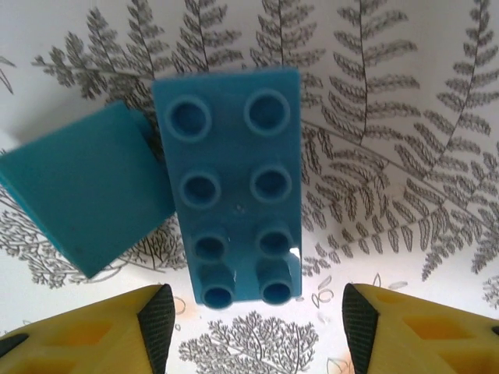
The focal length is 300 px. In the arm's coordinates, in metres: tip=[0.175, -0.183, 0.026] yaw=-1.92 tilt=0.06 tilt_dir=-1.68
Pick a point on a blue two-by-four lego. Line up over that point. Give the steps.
Blue two-by-four lego: at (229, 126)
Spot straight below the gripper: (257, 298)
Gap right in the picture: about -0.006 m
Gap up in the picture: about 0.054 m
Picture right, in the arm's axes = (cos(yaw), sin(yaw)) = (cos(-1.92), sin(-1.92)) = (-0.342, -0.940)
Picture up, in the arm's axes = (-sin(yaw), cos(yaw)) = (0.940, -0.342)
Move = gap right * picture right + gap up * picture up = -0.006 * (-0.342, -0.940) + 0.054 * (0.940, -0.342) = (0.053, -0.013) m
Goal = tip + move = (0.175, -0.183) + (0.053, -0.013) = (0.228, -0.196) m
Length of the move = sqrt(0.053^2 + (-0.013)^2) = 0.055 m
Lined up already (within 0.02 m)? 0.055 >= 0.02, so no
